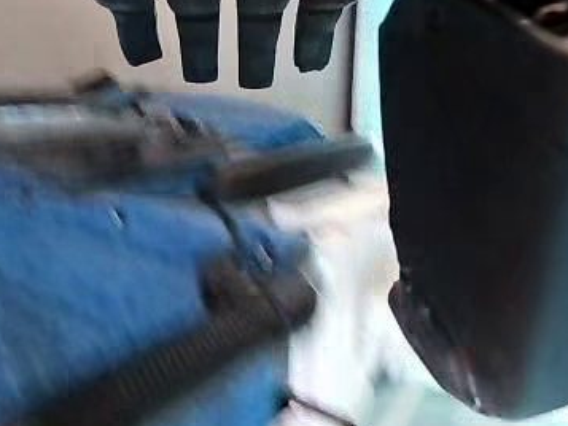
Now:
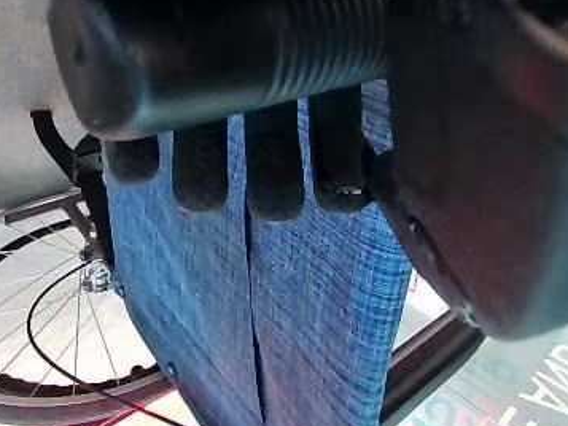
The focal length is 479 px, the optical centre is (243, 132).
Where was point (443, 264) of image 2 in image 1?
on the gripper
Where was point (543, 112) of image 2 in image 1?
on the gripper
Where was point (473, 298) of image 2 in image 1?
on the gripper
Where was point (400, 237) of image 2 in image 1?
on the gripper
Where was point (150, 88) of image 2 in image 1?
moved
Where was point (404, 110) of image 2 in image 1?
on the gripper
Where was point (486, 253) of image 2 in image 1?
on the gripper
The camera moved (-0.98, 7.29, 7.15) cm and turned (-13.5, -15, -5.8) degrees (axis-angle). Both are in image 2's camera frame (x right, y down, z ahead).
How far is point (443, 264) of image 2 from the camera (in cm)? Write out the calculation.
In image 1: it moves with the camera, so can't triangulate
Depth: about 7.5 cm
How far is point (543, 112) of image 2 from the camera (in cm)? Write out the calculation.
In image 1: it moves with the camera, so can't triangulate
Depth: about 5.2 cm
